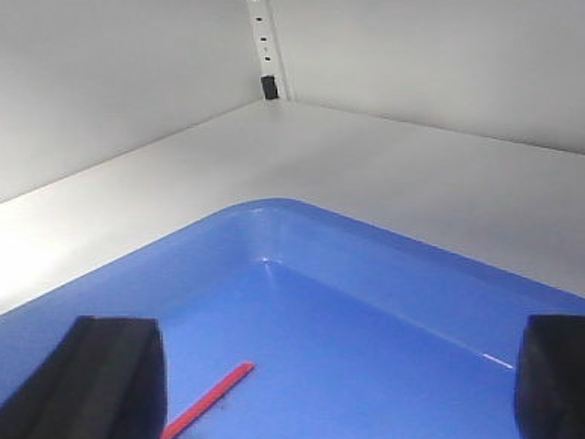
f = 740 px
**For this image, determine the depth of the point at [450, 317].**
Roughly 321 millimeters.

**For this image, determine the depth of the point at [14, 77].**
Roughly 595 millimeters.

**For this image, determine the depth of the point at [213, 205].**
Roughly 518 millimeters.

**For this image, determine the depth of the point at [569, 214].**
Roughly 402 millimeters.

